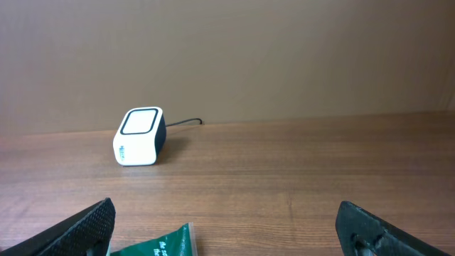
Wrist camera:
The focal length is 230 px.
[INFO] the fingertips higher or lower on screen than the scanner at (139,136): Lower.
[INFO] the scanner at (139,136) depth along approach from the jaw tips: 344 millimeters.
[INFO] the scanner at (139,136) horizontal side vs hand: Left.
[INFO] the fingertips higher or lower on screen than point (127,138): Lower.
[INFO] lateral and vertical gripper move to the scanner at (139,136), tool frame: Left by 177 millimeters / down by 141 millimeters.
